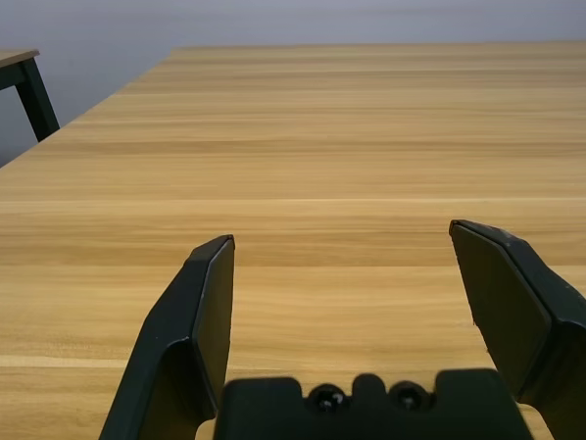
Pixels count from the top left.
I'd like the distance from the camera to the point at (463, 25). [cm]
The camera is 85.4 cm from the point at (463, 25).

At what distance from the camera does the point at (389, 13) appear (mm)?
860 mm, roughly.

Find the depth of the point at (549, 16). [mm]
Around 824 mm.

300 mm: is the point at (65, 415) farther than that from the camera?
No

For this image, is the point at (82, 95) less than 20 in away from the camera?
No

